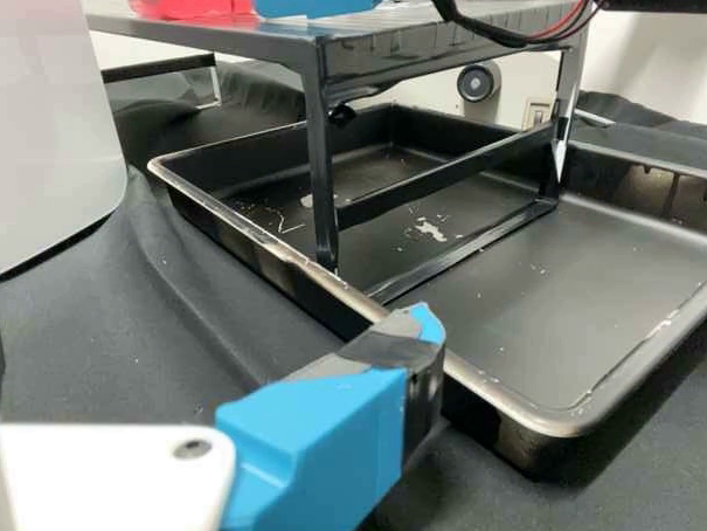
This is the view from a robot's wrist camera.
**how far pixel [600, 296] from the black tray at pixel [528, 413]
Options: 6.5 in | 9.2 in**
6.5 in

**Relative to the camera, is pixel [192, 314] farther off than the black tray at pixel [528, 413]?
Options: No | Yes**
Yes

**Determine the distance from pixel [194, 276] to pixel [572, 294].
Options: 9.4 in | 6.6 in**
9.4 in

